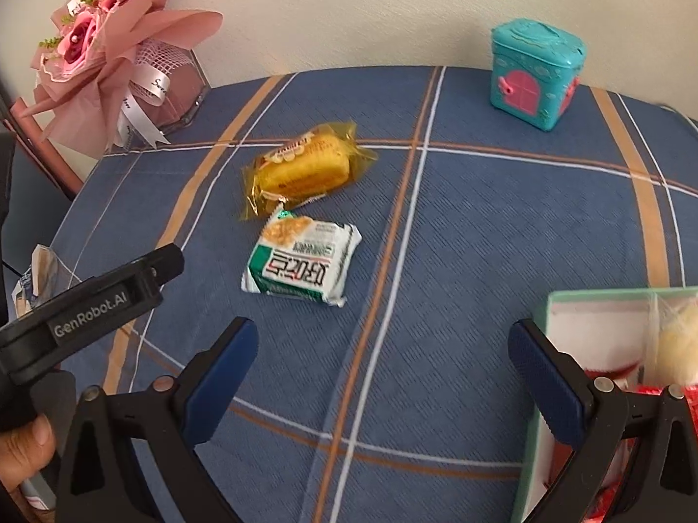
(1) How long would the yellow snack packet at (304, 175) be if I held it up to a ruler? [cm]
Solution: around 9.5 centimetres
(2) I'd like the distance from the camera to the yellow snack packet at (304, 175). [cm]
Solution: Its depth is about 21.5 centimetres.
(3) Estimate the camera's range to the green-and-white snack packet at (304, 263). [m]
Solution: About 0.181 metres.
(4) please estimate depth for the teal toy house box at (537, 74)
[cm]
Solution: It's roughly 20.5 centimetres from the lens.
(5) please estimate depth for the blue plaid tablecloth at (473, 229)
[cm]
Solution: The depth is 20.2 centimetres.
